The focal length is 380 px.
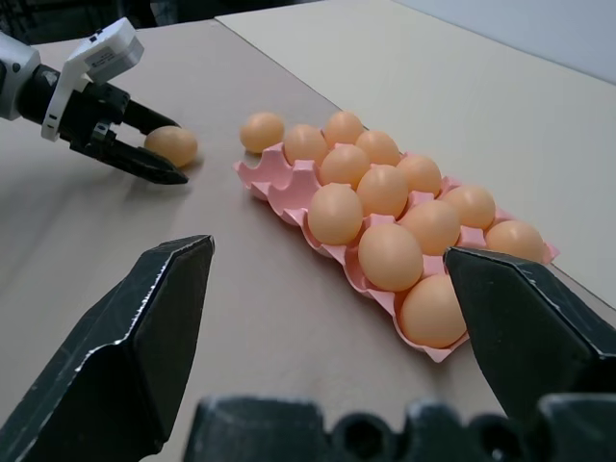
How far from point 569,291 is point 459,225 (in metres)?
0.201

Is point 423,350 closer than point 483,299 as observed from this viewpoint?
No

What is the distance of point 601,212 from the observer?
33.5 cm

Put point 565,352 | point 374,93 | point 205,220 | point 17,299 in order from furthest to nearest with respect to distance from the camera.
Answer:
1. point 374,93
2. point 205,220
3. point 17,299
4. point 565,352

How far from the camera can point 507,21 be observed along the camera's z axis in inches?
25.11

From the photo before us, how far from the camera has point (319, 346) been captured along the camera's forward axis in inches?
9.38

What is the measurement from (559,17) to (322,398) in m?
0.670

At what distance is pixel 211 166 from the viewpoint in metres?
0.377

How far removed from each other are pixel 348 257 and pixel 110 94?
0.802ft

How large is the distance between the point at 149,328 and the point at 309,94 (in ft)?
1.594

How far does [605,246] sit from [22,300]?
440 mm

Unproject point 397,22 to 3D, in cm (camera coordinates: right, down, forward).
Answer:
(19.0, -41.1, 75.1)

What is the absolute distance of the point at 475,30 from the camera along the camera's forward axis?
68.8 cm

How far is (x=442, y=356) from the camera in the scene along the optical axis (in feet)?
0.703

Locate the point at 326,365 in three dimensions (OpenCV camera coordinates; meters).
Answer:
(0.015, 0.082, 0.229)

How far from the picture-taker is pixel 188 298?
0.080 m

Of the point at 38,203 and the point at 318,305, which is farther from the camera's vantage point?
the point at 38,203

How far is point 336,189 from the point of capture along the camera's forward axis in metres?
0.269

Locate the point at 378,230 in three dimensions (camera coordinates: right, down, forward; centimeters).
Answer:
(4.9, 0.1, 24.6)

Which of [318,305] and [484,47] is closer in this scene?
[318,305]

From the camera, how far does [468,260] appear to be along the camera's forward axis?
9.1 cm

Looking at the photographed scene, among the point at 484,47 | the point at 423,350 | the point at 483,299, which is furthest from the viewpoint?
the point at 484,47

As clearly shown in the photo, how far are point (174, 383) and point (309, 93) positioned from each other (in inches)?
19.01
